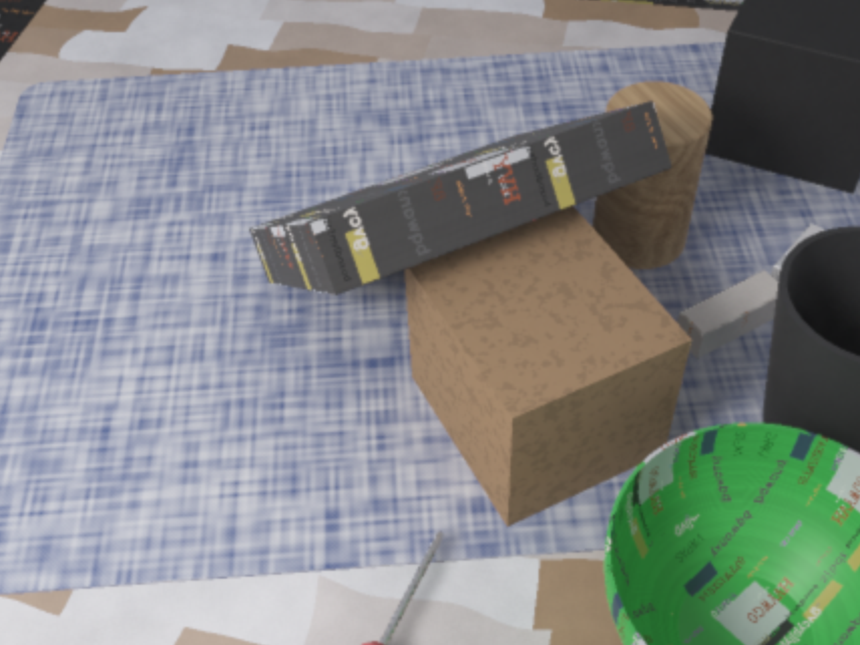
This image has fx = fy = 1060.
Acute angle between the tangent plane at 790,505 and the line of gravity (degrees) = 34
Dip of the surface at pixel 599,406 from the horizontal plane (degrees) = 90
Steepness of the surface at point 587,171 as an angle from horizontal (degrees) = 49
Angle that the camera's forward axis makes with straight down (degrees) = 41
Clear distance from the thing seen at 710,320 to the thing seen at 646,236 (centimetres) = 3.9
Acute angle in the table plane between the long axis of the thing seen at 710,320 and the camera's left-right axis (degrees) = 30
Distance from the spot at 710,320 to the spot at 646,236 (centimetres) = 5.6
